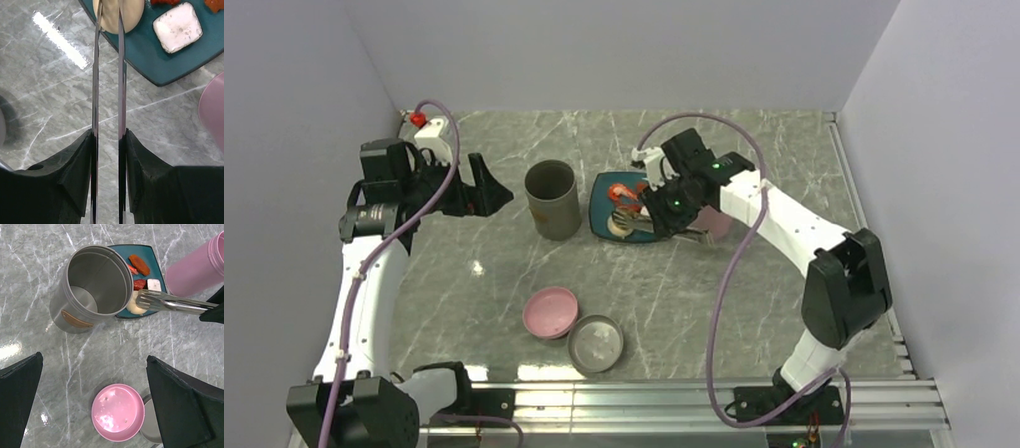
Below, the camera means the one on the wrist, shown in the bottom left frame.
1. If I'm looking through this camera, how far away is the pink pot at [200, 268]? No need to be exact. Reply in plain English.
43 cm, roughly.
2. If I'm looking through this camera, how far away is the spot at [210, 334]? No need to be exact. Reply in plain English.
58 cm, roughly.
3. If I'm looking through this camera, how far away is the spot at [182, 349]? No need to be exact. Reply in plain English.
52 cm, roughly.
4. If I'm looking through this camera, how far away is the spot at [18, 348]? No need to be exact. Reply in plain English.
33 cm, roughly.
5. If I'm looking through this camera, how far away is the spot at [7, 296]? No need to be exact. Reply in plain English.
34 cm, roughly.
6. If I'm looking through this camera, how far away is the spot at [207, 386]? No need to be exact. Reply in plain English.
9 cm, roughly.
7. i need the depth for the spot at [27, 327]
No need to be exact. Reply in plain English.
Estimated at 35 cm.
